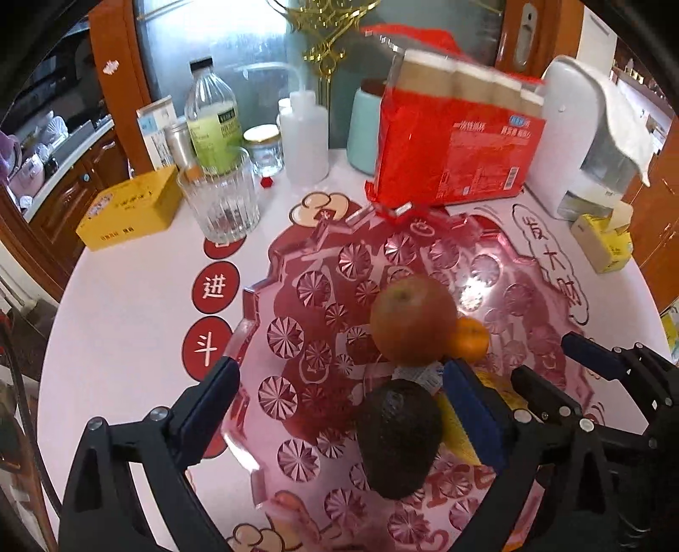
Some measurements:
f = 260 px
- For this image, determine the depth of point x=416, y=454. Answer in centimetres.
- approximately 12.5 centimetres
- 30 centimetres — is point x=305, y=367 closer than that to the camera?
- yep
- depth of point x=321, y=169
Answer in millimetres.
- approximately 337 millimetres
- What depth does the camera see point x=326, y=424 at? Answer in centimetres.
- approximately 16.6 centimetres
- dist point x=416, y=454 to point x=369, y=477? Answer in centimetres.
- approximately 3.1 centimetres
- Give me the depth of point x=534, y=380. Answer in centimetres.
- approximately 10.6 centimetres
